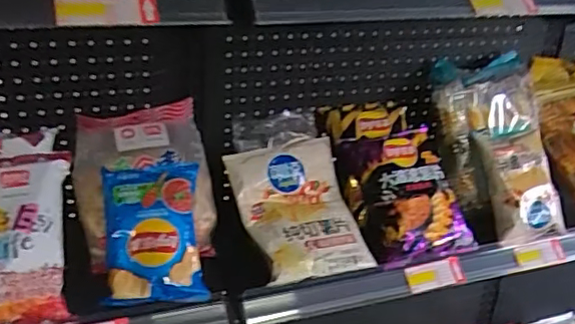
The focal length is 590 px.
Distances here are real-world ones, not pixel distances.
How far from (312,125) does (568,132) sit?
18.93 inches

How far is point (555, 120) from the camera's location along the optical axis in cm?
108.2

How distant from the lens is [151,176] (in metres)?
0.799

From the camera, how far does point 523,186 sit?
0.941 metres

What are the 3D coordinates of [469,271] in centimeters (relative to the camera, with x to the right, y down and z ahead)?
(27.4, 16.5, 89.5)

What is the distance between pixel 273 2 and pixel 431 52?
1.523 feet

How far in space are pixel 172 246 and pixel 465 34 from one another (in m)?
0.615

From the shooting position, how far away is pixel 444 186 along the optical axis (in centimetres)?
92.3

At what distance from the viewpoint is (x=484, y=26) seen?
1.034 metres

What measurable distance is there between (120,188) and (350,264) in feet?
1.104

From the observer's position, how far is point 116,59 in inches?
32.27

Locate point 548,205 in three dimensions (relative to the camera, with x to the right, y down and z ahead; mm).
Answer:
(419, 69, 954)

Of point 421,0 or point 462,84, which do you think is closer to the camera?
point 421,0

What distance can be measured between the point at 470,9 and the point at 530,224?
0.404 metres

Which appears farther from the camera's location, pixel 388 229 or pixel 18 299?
pixel 388 229

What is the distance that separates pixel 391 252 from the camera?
858 mm

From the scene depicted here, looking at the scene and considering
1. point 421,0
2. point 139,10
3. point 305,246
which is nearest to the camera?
point 139,10

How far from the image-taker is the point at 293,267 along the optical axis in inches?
31.75

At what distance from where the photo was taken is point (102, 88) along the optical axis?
833 millimetres

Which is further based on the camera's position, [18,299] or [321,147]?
[321,147]

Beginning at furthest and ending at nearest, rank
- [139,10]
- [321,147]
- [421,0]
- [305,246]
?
[321,147], [305,246], [421,0], [139,10]

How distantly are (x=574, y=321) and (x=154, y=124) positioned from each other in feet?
3.830

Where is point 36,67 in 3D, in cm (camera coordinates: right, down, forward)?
(-33.7, -12.6, 78.6)
